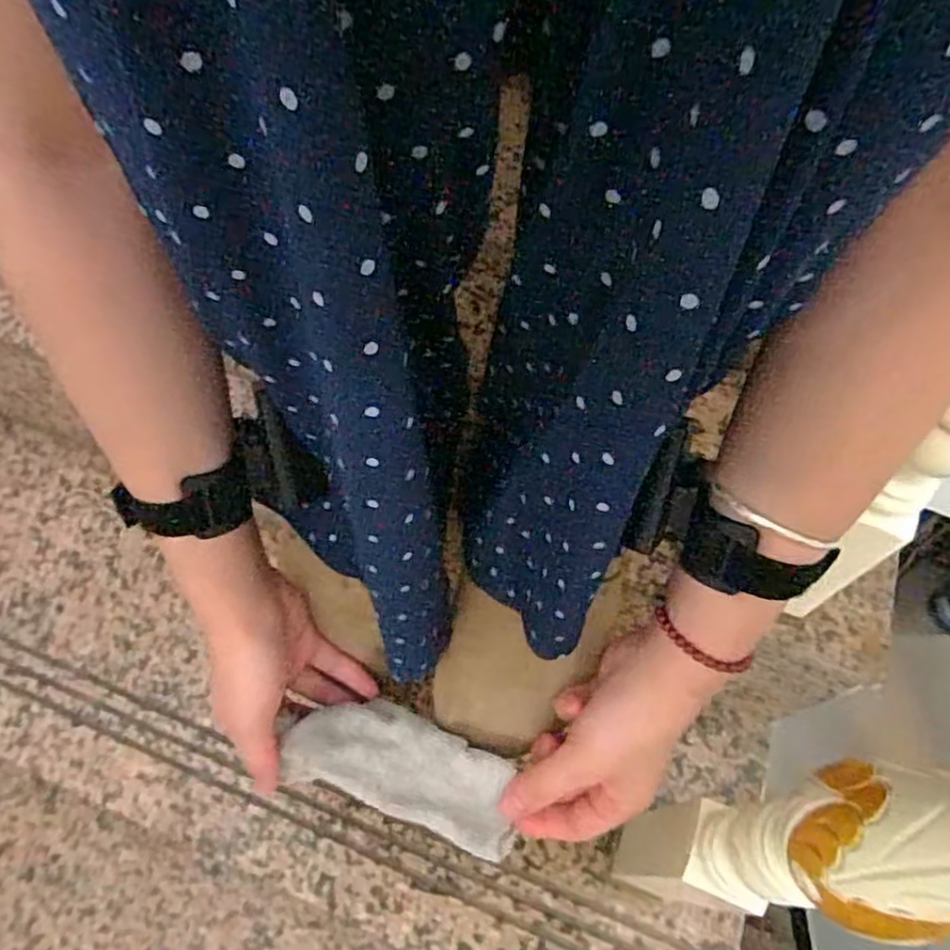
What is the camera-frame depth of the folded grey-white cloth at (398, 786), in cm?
40.3
